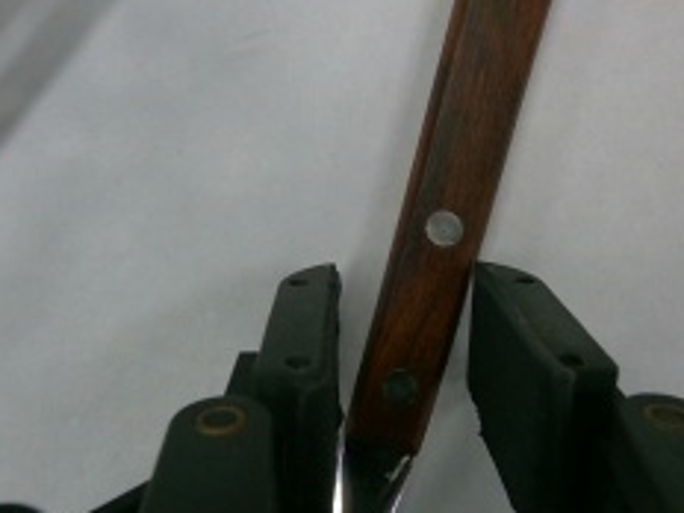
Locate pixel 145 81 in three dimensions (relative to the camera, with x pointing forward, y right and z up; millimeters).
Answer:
(116, -35, 31)

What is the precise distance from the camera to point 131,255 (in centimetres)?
11.4

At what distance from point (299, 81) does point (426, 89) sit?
0.02 metres

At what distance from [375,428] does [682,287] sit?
60mm

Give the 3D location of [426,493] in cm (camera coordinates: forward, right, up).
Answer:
(11.1, 1.5, -4.2)

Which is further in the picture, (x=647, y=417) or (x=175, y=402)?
(x=175, y=402)

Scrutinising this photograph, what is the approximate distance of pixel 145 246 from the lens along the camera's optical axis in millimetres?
114

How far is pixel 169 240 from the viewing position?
0.11m

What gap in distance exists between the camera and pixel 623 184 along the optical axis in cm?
11.3

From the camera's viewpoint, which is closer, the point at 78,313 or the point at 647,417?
the point at 647,417

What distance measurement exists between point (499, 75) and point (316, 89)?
0.105 ft

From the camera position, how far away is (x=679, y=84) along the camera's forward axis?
0.375ft

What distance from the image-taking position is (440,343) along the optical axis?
0.10m

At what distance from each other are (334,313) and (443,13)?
6.1 centimetres

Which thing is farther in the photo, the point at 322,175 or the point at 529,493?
the point at 322,175

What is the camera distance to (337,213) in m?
0.11

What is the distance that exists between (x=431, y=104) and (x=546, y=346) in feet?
0.17

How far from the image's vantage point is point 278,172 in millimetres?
115

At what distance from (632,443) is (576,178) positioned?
2.43 inches

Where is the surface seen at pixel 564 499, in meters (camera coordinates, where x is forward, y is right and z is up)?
(0.071, 0.025, -0.028)

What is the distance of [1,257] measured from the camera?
115 millimetres
